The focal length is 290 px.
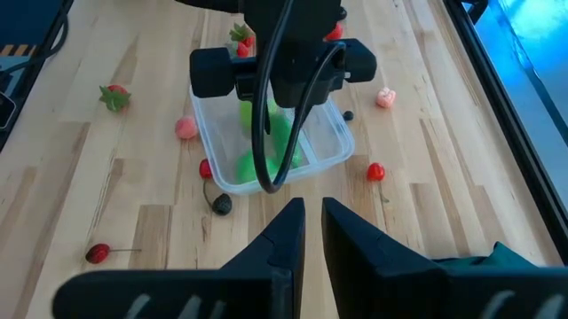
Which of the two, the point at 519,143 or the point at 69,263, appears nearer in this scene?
the point at 69,263

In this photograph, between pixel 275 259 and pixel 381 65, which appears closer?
pixel 275 259

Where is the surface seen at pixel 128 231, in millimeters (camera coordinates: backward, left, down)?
(-338, 187, 84)

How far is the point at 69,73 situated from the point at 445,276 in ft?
1.783

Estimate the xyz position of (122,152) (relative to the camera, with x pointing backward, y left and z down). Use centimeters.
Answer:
(-38.0, 21.7, -1.1)

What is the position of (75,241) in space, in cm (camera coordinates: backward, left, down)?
(-32.7, 24.2, 9.3)

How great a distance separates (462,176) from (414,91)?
159 mm

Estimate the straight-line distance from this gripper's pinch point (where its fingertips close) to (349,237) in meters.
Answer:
0.037

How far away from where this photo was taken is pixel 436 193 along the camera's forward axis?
0.402 meters

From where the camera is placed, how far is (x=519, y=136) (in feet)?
1.464

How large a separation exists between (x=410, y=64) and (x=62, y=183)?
22.07 inches

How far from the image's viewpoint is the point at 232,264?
0.195ft

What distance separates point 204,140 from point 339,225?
0.318 meters

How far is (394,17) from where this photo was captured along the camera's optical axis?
1.860ft

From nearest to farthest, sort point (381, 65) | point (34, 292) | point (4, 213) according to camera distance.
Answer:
1. point (34, 292)
2. point (4, 213)
3. point (381, 65)

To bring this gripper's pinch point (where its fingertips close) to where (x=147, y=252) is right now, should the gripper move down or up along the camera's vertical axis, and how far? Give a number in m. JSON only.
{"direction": "down", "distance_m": 0.088}

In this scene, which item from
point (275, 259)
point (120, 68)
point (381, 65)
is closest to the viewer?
point (275, 259)

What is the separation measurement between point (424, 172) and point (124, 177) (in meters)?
0.410

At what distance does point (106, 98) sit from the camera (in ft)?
1.309

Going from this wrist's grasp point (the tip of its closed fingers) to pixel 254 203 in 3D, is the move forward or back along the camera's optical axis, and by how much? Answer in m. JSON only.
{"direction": "forward", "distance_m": 0.260}

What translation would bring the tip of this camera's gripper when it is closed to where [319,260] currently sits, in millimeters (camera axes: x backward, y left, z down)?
(-237, -30, 102)

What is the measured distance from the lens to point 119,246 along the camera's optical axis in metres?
0.330

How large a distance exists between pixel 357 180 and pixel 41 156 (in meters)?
0.416

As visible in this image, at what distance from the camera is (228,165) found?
38.7 centimetres

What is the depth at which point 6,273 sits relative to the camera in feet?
1.007

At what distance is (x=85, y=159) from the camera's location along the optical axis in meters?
0.371

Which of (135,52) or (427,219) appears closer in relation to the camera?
(427,219)
